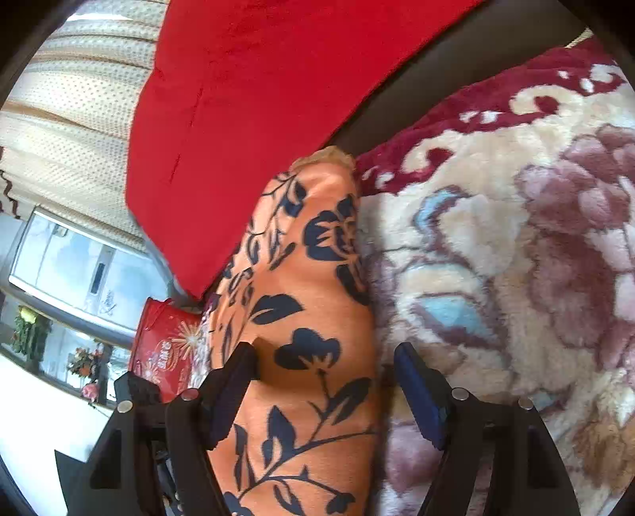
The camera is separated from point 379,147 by 21.5 cm.
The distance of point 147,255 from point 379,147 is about 143.5 cm.
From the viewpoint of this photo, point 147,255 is 115.9 cm away.
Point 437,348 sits 10.9 cm from the camera.
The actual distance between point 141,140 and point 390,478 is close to 76.1 cm.
